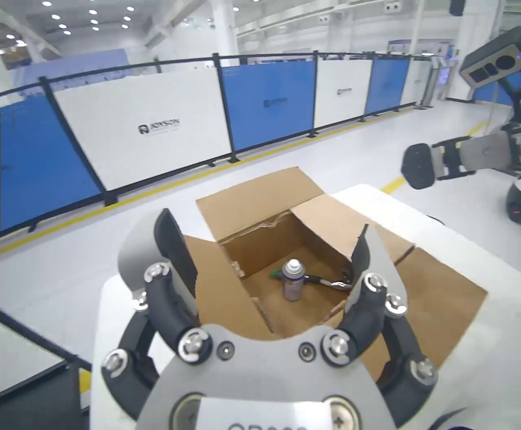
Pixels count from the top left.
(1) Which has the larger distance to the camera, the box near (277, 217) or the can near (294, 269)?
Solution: the box
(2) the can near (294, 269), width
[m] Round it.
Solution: 0.04m
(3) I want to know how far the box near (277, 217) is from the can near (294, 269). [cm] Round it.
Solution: 13cm
